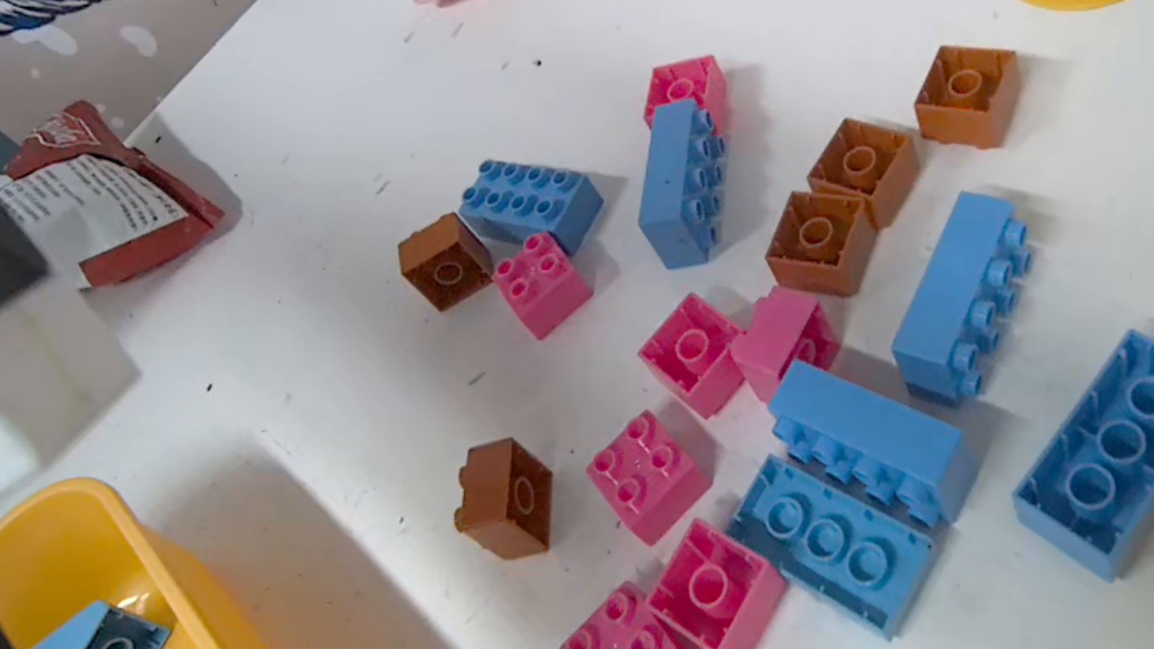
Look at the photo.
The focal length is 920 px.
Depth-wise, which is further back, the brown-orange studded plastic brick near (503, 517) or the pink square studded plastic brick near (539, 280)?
the pink square studded plastic brick
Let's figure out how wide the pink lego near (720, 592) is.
38 millimeters
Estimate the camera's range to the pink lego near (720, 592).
303 millimeters
